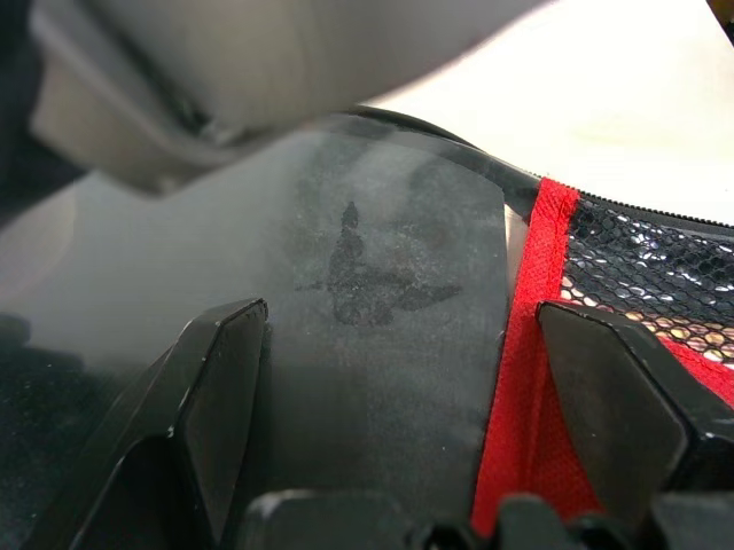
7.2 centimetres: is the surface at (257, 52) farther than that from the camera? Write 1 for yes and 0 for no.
0
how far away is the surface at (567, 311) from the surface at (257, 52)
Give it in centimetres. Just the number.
7.5
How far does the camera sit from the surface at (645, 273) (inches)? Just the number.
4.5
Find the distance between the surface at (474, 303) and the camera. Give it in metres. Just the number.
0.113
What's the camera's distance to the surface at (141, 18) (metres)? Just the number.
0.048
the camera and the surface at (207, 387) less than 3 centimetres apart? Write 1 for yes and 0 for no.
0
